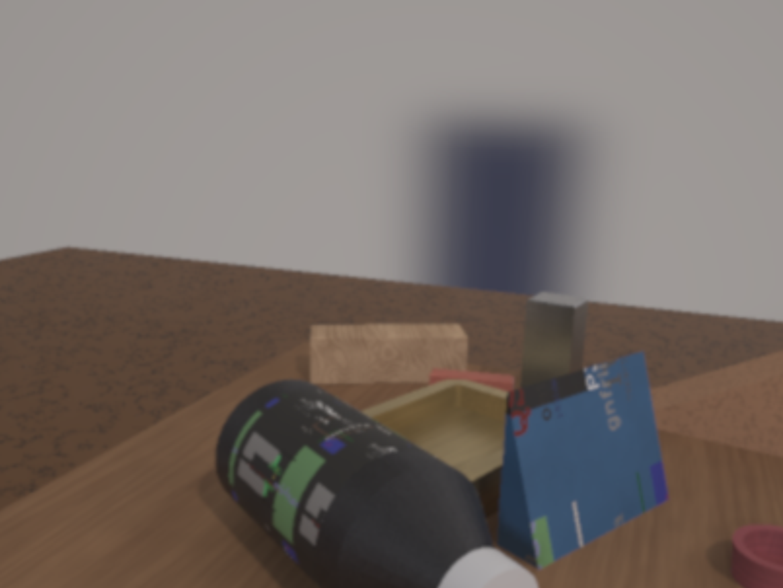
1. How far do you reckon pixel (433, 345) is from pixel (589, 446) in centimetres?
19
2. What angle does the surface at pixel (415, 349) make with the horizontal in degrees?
90
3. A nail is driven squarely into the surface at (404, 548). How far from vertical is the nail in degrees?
55
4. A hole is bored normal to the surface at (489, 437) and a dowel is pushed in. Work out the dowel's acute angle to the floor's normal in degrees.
0
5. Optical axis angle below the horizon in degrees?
13
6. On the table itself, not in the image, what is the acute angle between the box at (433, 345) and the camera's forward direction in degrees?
84
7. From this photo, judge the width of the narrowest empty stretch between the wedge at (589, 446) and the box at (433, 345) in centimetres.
16
